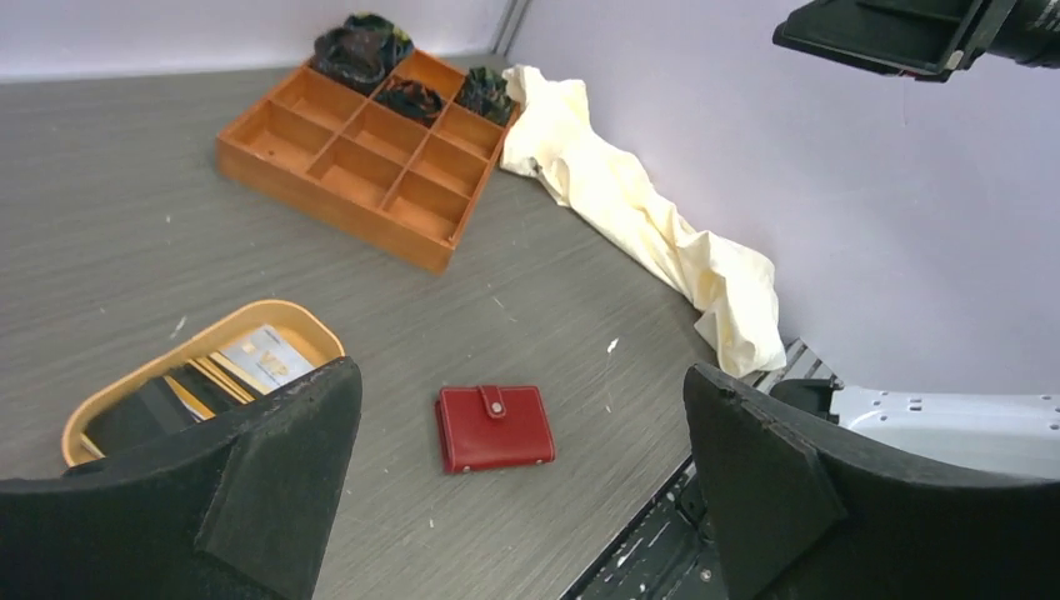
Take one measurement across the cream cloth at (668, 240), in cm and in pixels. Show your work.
Physical span ≈ 52.2 cm
Endpoints: (506, 92), (783, 345)
Apparent span = √((783 − 506)² + (345 − 92)²) = 375 px
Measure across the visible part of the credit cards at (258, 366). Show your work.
Physical span ≈ 4.9 cm
Endpoints: (243, 383), (284, 339)
Apparent span = √((284 − 243)² + (383 − 339)²) = 60 px
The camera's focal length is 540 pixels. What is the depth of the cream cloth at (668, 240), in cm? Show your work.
Depth = focal length × physical span / apparent span = 540 × 52.2 / 375 = 75.2 cm
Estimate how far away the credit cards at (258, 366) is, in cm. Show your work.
Depth = focal length × physical span / apparent span = 540 × 4.9 / 60 = 44.1 cm
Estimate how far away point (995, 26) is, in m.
0.272
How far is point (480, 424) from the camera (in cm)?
48.9
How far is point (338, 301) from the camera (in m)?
0.523
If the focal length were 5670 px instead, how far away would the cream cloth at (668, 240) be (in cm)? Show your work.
Depth = focal length × physical span / apparent span = 5670 × 52.2 / 375 = 789.3 cm
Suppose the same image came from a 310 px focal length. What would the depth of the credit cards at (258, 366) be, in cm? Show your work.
Depth = focal length × physical span / apparent span = 310 × 4.9 / 60 = 25.3 cm
